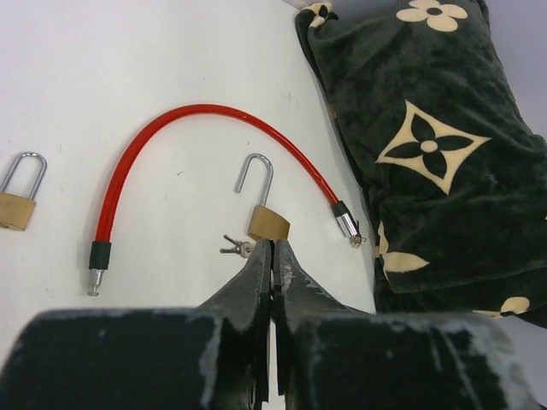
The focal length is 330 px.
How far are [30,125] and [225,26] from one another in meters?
0.34

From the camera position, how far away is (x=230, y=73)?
50.4 centimetres

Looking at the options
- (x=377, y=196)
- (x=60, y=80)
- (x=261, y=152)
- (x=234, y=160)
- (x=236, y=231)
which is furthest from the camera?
(x=377, y=196)

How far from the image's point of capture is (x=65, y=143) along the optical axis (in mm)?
322

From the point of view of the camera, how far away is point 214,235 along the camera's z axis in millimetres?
398

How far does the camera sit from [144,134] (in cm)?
36.8

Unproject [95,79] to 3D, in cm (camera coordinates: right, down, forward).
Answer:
(-20.2, -13.8, 36.2)

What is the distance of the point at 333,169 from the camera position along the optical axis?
598mm

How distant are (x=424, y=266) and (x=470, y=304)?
0.327 ft

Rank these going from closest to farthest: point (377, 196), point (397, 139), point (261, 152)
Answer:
point (261, 152) < point (397, 139) < point (377, 196)

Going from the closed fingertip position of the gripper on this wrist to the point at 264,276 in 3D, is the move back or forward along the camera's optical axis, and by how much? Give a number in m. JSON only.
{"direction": "back", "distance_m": 0.047}

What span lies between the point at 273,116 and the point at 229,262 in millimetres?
258

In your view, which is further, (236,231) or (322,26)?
(322,26)

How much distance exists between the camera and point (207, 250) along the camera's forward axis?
0.39 metres

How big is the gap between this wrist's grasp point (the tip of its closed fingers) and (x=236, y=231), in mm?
276

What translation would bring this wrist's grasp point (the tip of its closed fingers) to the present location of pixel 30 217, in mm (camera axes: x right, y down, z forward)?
(-213, -8, 136)

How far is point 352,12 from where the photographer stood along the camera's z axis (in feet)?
2.29

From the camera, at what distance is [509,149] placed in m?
0.48

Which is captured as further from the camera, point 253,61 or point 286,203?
point 253,61

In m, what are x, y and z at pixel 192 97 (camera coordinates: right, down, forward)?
(-0.115, -0.142, 0.442)

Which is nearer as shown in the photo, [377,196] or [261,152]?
[261,152]

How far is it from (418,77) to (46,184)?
0.52 meters

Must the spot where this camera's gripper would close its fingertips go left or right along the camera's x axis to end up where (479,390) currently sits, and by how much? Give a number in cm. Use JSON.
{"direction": "right", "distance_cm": 2.0}

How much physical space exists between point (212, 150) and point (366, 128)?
0.28 metres

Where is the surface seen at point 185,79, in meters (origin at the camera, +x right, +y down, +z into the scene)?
(-0.125, -0.168, 0.444)

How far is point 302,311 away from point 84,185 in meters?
0.32

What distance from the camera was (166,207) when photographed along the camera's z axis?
0.37 metres
